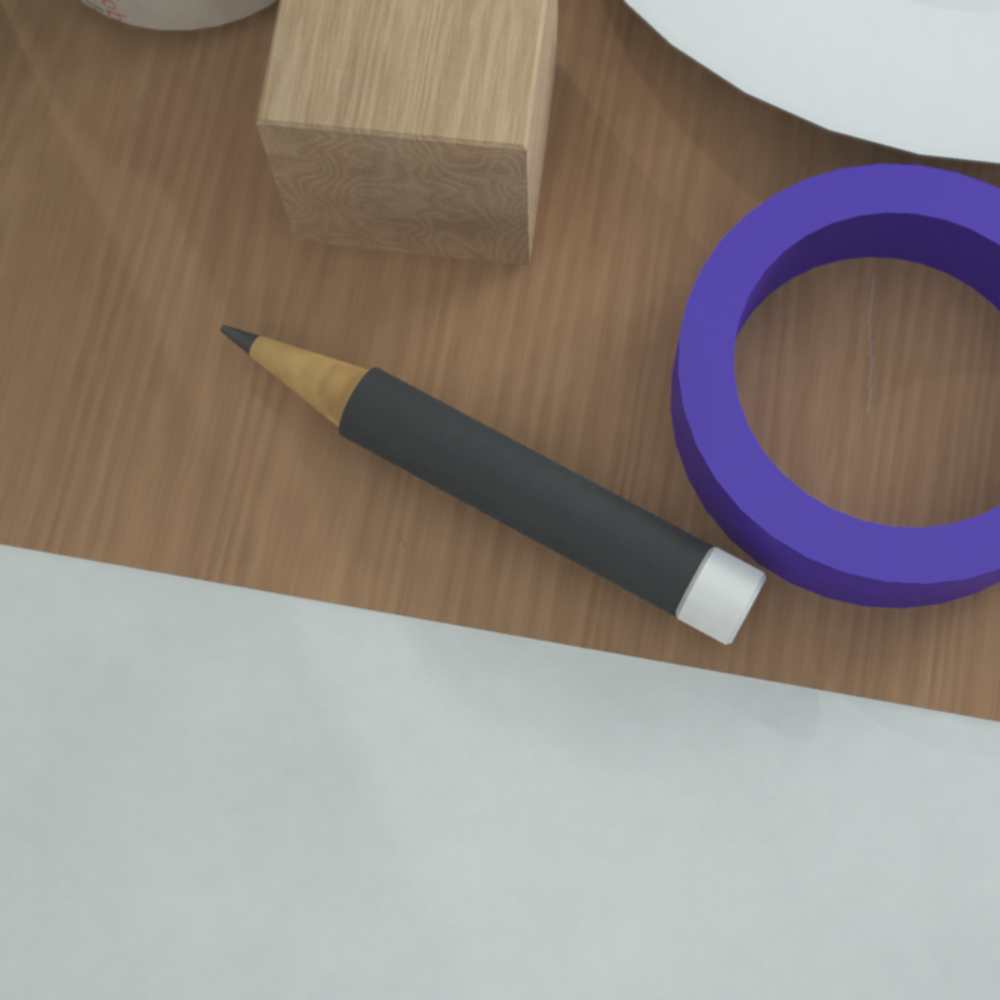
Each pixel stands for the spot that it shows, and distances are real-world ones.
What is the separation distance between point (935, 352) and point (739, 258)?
57 millimetres

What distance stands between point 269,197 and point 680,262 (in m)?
0.104

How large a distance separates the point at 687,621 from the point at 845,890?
68mm

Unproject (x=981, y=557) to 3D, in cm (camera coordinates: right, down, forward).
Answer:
(10.4, 1.2, 34.5)

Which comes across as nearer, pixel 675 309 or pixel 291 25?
pixel 291 25

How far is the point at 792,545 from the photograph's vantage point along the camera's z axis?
0.347 metres

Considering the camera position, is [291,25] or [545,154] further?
[545,154]

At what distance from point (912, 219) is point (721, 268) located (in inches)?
1.86

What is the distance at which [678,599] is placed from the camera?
1.159 feet

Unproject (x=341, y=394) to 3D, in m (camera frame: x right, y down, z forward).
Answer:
(-0.037, -0.024, 0.368)

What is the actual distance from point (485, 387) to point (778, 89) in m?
0.100

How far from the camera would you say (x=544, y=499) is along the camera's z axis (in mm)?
358

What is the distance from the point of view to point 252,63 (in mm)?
413

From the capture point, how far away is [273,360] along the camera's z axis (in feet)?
1.231

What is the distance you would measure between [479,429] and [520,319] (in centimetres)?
3.9

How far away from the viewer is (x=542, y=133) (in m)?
0.386

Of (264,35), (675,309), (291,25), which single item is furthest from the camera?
(264,35)

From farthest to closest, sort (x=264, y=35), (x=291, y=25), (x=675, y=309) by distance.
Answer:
1. (x=264, y=35)
2. (x=675, y=309)
3. (x=291, y=25)

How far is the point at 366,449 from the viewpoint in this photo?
373 millimetres

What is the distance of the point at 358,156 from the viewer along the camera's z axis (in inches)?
13.81

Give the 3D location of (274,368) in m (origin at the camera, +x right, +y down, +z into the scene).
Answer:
(-0.053, -0.031, 0.376)

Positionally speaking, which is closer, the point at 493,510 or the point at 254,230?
the point at 493,510

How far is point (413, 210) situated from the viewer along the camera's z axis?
37.3 centimetres
